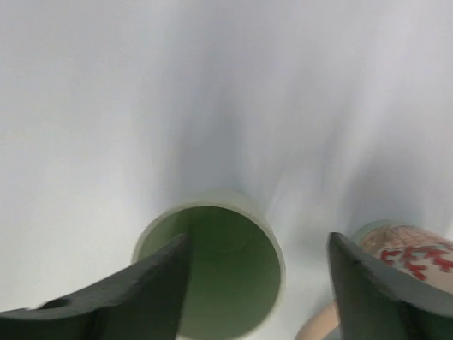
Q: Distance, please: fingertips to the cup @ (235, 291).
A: 0.078m
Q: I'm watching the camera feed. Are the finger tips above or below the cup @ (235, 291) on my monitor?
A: above
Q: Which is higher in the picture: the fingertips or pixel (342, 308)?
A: the fingertips
